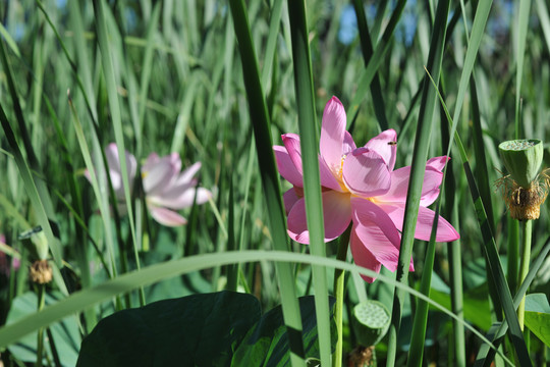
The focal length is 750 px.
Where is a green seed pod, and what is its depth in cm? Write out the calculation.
Position in the image: (523, 159)
Edge pixels: (517, 140), (529, 187)
Size in pixels = √((529 - 517)² + (187 - 140)²) = 49 px
Real size ≈ 5.3 cm
Depth = focal length · real size / size in pixels = 750 · 5.3 / 49 = 81.1 cm
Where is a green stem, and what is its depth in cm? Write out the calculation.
Position in the image: (525, 265)
Edge pixels: (521, 329), (528, 220)
Size in pixels = √((528 - 521)² + (329 - 220)²) = 109 px
Real size ≈ 12.5 cm
Depth = focal length · real size / size in pixels = 750 · 12.5 / 109 = 86.0 cm
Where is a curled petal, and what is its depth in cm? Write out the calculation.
Position in the image: (422, 222)
Edge pixels: (379, 205), (459, 237)
Size in pixels = √((459 - 379)² + (237 - 205)²) = 86 px
Real size ≈ 9.7 cm
Depth = focal length · real size / size in pixels = 750 · 9.7 / 86 = 84.6 cm
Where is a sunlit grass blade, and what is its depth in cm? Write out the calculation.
Position in the image: (97, 188)
Edge pixels: (68, 96), (115, 275)
Size in pixels = √((115 - 68)² + (275 - 96)²) = 185 px
Real size ≈ 25.6 cm
Depth = focal length · real size / size in pixels = 750 · 25.6 / 185 = 103.8 cm
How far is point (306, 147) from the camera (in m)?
0.67
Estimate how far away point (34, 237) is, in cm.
105.8
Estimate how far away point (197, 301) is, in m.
0.92
